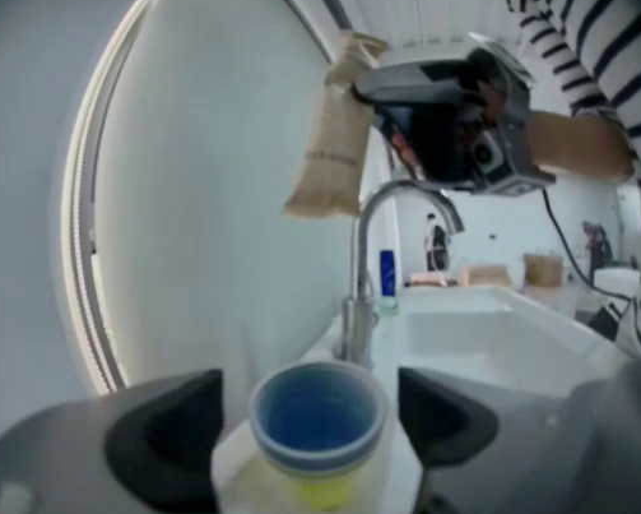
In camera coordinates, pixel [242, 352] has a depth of 11.5 in.
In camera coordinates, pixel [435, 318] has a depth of 18.0 in.
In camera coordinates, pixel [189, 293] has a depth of 9.0 in.
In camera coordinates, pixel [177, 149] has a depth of 9.0 in.
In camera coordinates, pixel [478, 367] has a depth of 12.3 in.
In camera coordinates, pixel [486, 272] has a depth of 72.1 in.
